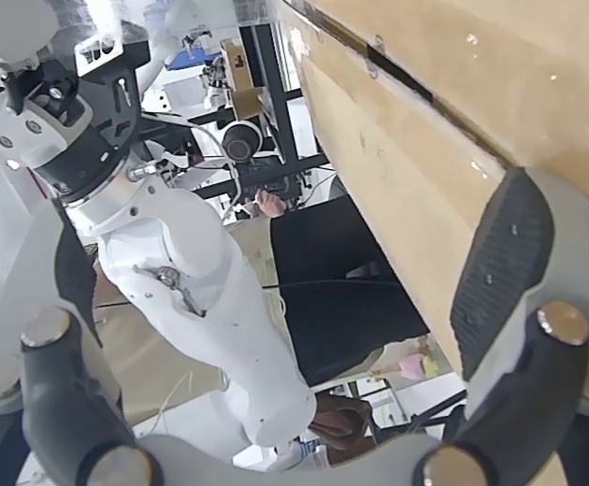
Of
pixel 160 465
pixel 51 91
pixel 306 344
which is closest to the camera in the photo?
pixel 160 465

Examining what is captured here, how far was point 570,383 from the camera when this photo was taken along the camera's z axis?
70mm

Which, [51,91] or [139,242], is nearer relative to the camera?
[51,91]

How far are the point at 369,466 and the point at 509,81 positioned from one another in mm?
81

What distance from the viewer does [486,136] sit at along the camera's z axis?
0.374 ft

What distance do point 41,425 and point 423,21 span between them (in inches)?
4.97

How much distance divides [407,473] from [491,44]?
0.09 m

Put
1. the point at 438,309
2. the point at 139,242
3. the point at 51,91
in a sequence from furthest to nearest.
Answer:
1. the point at 139,242
2. the point at 51,91
3. the point at 438,309

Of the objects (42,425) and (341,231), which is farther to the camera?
(341,231)

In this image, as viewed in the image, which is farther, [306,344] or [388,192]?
[306,344]

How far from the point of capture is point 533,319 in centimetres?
7.4

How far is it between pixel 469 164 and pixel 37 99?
0.954 ft

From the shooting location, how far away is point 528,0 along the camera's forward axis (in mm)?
80

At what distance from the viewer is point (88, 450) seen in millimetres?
68

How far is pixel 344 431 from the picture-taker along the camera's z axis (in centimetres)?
129.3

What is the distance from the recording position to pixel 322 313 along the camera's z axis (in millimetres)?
813

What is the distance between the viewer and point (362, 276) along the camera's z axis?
2.786 ft

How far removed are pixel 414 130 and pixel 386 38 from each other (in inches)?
1.36

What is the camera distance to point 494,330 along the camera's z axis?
0.09m

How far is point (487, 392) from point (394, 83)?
0.373 ft

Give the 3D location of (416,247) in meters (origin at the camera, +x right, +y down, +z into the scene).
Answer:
(0.052, 0.004, 0.199)

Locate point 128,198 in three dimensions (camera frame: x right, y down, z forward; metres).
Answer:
(-0.133, -0.032, 0.361)

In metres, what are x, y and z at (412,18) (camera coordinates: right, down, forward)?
(0.036, -0.067, 0.127)
